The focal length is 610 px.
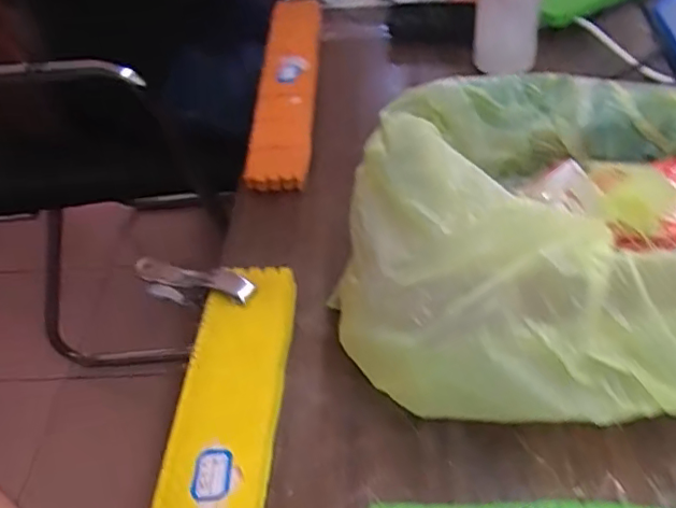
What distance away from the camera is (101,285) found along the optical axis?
1.448m

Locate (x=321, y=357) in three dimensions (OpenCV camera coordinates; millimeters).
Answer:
(-10, 69, 407)

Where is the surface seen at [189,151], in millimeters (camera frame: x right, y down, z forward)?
(-226, -157, 972)

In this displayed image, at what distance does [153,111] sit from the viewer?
898mm

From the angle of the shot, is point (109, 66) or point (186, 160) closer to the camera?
point (109, 66)

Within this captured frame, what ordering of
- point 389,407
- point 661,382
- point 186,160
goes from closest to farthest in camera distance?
point 661,382
point 389,407
point 186,160

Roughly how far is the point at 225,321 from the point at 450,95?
20.9 cm

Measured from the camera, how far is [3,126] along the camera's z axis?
3.009 feet

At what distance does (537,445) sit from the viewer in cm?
34.3

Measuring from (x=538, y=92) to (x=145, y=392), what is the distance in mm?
1125

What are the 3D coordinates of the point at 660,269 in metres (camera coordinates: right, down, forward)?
(0.158, 0.008, 0.290)

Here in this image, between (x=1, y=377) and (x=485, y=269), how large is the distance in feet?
4.459

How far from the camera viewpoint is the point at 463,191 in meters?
0.314

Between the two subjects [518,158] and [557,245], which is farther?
[518,158]

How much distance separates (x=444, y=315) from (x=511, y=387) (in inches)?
2.05

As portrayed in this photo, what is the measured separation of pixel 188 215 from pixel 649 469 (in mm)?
1455

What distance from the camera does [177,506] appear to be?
33.2cm

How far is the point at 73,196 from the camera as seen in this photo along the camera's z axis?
3.297 ft

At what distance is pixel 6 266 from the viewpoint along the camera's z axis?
1.579m

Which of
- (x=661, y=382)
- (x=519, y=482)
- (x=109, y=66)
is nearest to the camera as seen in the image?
(x=661, y=382)

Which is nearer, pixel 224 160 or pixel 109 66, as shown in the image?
pixel 109 66

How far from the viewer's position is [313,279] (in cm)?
45.2

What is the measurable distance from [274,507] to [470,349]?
13.9cm
